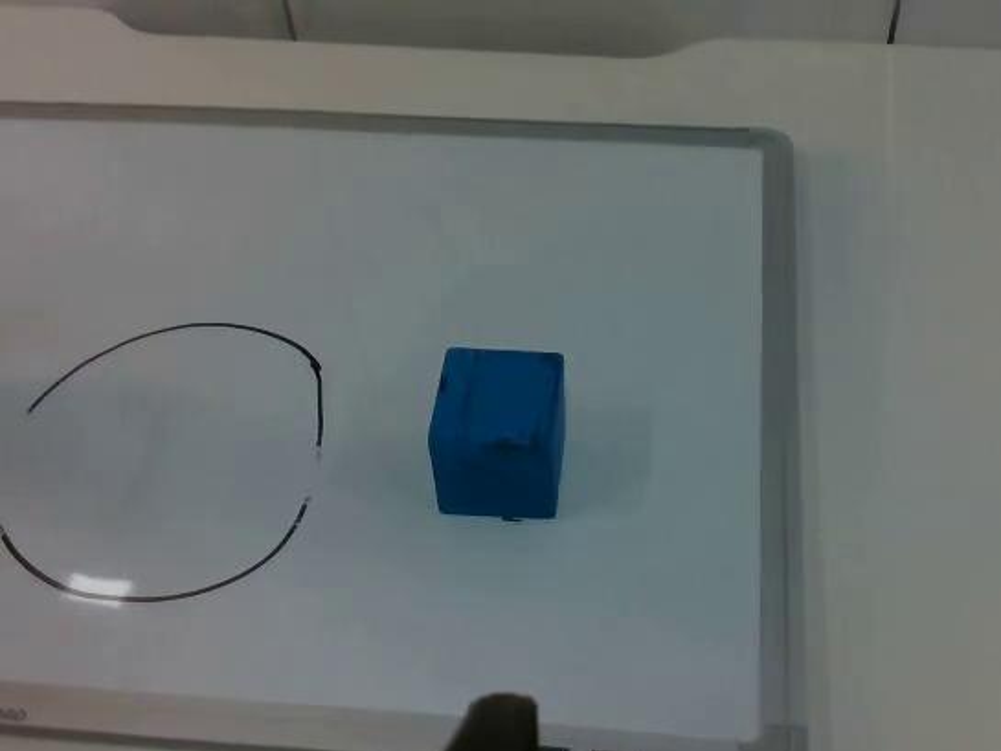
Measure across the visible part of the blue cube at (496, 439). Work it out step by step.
Actual size ~ 6.8 cm
Endpoints: (492, 516), (501, 349)
Size in pixels = sqrt((501 - 492)**2 + (516 - 349)**2) = 167 px
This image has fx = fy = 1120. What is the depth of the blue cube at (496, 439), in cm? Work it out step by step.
Distance = focal length * actual size / size in pixels = 1120 * 6.8 / 167 = 45.6 cm
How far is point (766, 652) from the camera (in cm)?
41.8
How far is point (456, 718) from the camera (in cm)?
40.5
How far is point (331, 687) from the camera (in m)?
0.414
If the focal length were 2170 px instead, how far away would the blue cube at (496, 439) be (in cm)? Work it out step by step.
Distance = focal length * actual size / size in pixels = 2170 * 6.8 / 167 = 88.4 cm
